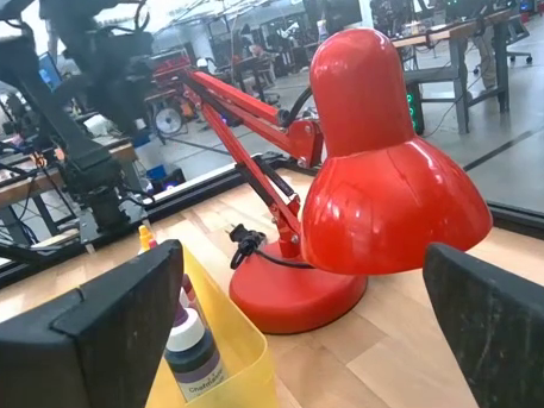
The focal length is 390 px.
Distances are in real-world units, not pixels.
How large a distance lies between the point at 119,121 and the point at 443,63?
3.66 metres

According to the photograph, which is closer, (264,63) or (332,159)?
(332,159)

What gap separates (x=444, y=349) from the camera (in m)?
0.30

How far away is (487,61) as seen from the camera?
3.46 metres

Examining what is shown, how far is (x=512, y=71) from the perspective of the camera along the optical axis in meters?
4.40

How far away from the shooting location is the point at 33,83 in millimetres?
680

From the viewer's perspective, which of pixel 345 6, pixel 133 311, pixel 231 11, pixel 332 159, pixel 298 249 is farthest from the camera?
pixel 231 11

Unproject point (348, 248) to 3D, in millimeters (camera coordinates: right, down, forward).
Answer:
(44, 25, 223)

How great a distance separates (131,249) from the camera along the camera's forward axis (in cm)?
67.6

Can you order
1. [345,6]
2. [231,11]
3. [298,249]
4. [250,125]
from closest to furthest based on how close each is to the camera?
[250,125], [298,249], [345,6], [231,11]

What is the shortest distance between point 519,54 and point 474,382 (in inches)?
205.77

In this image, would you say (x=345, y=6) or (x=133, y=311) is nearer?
(x=133, y=311)

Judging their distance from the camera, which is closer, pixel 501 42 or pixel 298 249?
pixel 298 249

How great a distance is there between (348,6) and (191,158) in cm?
190.8

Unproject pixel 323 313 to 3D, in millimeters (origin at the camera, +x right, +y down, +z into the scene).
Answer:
(48, 103, 361)

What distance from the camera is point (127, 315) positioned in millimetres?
72

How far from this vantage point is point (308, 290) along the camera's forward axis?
1.232 feet

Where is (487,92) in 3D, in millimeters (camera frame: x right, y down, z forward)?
(1913, -994, 3401)

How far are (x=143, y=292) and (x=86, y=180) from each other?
2.186 ft

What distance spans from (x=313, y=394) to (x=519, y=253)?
24.7cm

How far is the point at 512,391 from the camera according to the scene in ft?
0.24

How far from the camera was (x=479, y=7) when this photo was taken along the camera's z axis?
3.11m

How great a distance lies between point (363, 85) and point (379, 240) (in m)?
0.09
